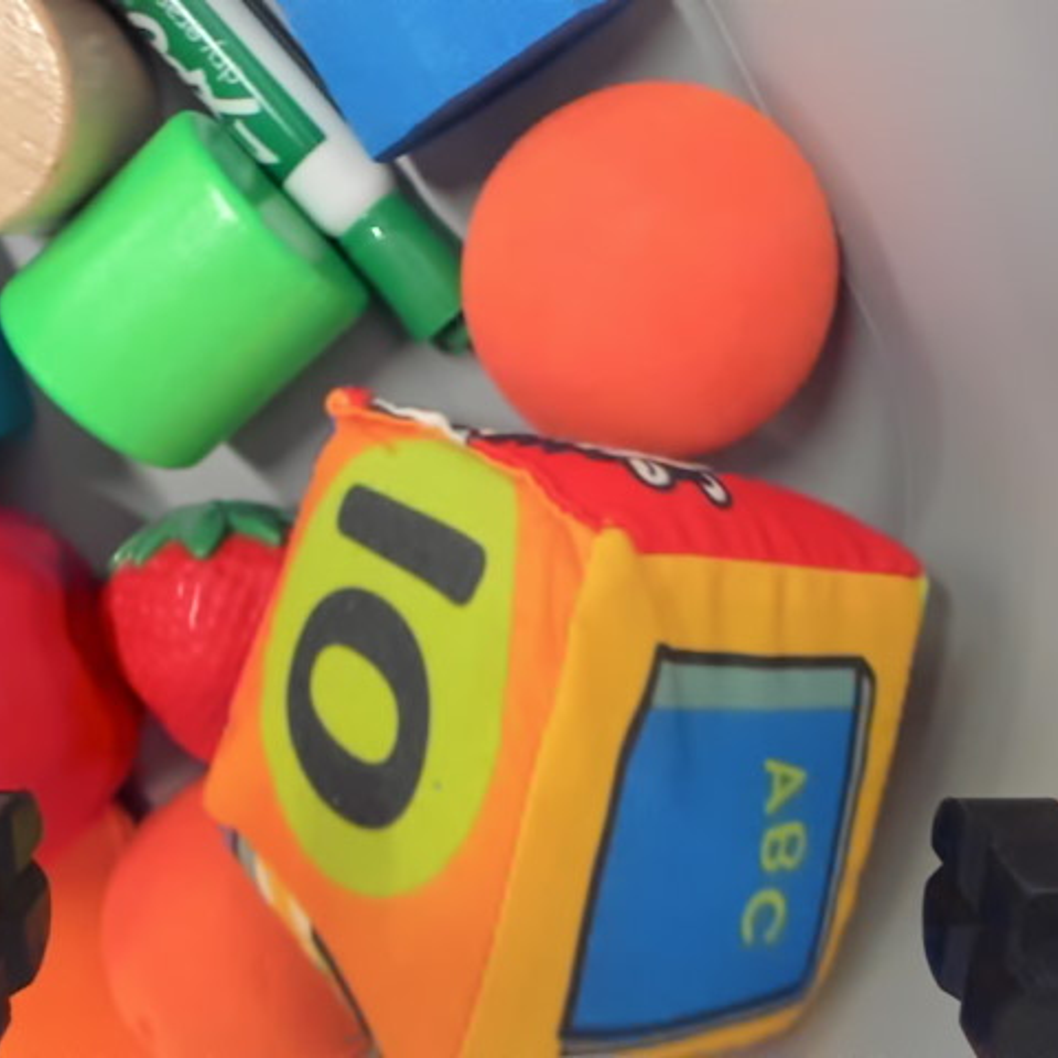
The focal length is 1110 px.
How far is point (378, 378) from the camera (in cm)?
21.8
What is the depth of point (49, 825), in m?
0.19
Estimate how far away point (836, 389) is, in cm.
20.6
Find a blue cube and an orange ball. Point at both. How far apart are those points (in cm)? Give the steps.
Blue cube: pixel (404, 67), depth: about 16.3 cm
Orange ball: pixel (649, 276), depth: about 15.9 cm
Offset in the image plane: about 4.7 cm
Depth offset = 16.3 - 15.9 = 0.4 cm
Total distance = sqrt(offset in the image plane^2 + depth offset^2) = sqrt(4.7^2 + 0.4^2) = 4.7 cm
